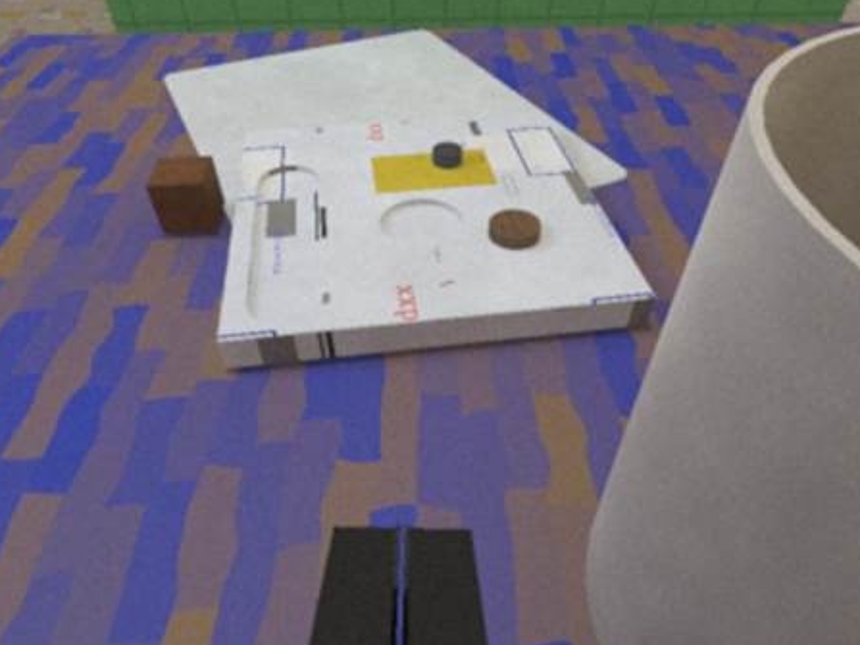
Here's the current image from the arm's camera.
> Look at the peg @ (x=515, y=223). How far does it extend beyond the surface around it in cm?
0.6 cm.
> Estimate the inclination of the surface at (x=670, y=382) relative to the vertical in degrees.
0°.
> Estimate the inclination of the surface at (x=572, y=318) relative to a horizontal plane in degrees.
90°.
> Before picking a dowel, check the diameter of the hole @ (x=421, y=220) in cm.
3.9 cm.
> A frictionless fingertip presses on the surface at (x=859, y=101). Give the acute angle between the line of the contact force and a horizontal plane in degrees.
0°.
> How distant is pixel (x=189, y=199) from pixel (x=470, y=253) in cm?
13.9 cm.
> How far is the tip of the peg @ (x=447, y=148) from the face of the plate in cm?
0.7 cm.
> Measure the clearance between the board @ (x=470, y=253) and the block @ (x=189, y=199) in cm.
1.1 cm.
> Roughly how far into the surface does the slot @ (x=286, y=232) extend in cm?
0.3 cm.
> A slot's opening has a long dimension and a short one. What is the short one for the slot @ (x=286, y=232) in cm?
3.1 cm.
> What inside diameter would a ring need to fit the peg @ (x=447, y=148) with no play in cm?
1.6 cm.
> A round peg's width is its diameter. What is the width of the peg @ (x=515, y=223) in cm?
2.4 cm.
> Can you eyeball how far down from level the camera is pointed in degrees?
42°.
